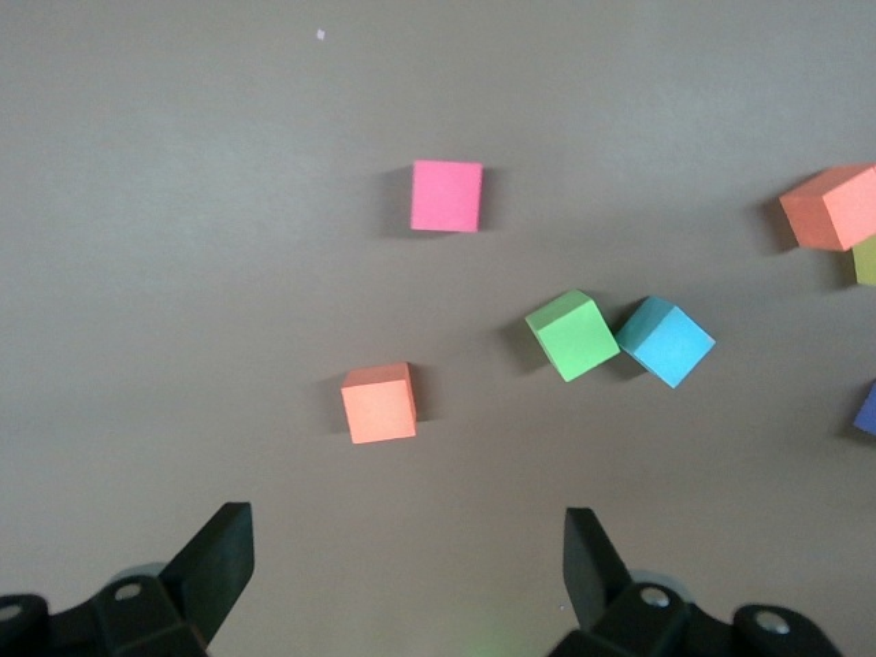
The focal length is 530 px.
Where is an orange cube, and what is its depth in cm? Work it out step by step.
Position in the image: (379, 403)
Edges: (373, 367), (384, 439)
Size in the image = √((384 - 373)² + (439 - 367)²) = 73 px
Physical size ≈ 7.4 cm
Depth = focal length × physical size / size in the image = 530 × 7.4 / 73 = 53.7 cm
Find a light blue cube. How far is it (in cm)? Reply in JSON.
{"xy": [667, 341], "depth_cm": 51.3}
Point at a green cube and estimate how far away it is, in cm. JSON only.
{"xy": [574, 336], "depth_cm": 50.8}
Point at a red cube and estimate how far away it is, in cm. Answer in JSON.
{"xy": [834, 208], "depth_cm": 48.8}
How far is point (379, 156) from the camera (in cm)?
51.6
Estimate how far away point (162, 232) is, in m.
0.521
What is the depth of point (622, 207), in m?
0.540
